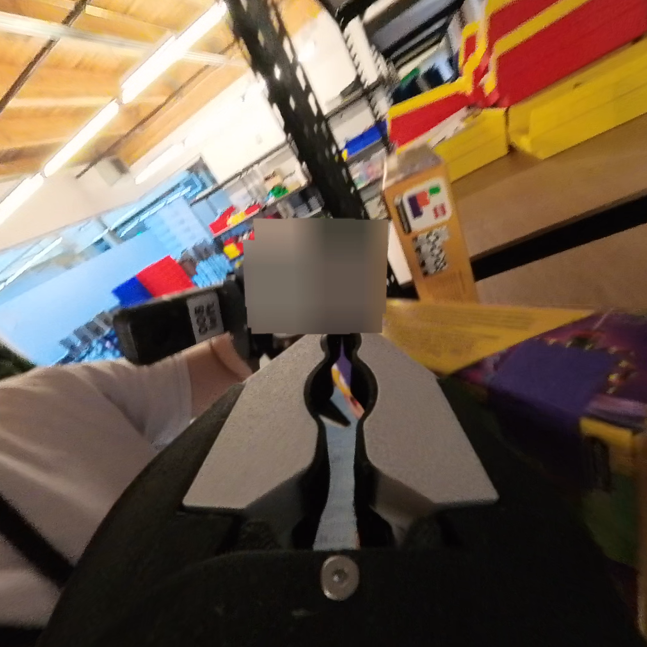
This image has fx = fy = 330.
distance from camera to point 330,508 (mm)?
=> 332 mm.
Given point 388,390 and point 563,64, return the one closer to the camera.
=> Point 388,390.
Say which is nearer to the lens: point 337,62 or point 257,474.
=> Point 257,474.
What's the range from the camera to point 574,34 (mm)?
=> 708 mm.
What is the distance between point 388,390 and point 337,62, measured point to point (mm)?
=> 6166 mm.
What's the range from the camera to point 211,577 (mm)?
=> 49 mm.
